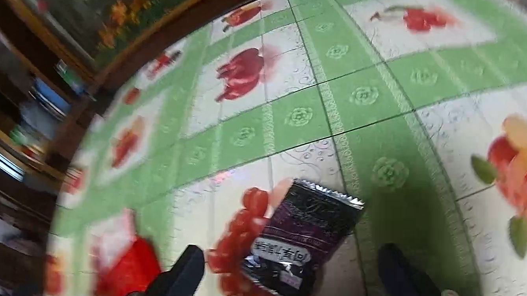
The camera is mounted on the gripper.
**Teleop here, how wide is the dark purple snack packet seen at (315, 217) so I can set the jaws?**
1.5 inches.

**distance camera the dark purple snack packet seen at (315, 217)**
5.0 inches.

